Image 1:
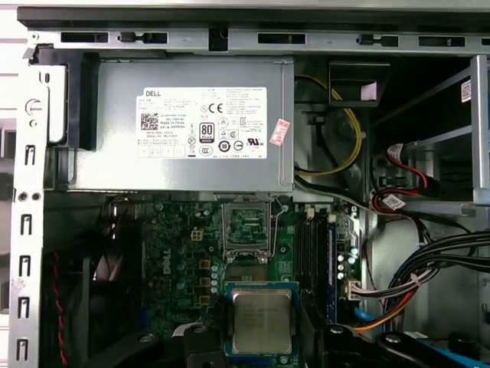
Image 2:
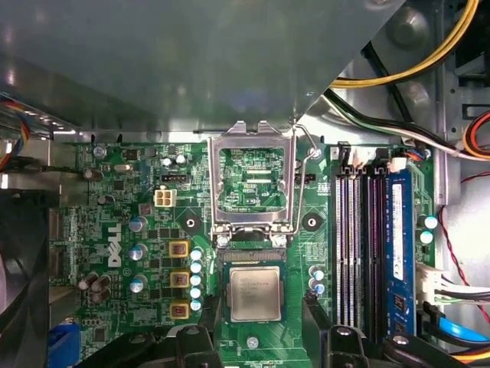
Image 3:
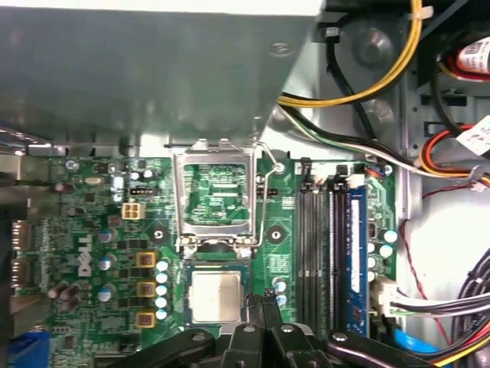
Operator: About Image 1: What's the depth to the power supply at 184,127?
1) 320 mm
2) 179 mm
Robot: 2
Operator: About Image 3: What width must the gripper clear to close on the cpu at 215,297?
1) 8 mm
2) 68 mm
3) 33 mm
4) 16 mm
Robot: 3
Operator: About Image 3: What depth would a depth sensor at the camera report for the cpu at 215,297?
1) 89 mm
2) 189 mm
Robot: 2
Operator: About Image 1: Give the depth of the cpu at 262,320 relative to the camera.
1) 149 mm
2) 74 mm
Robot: 1
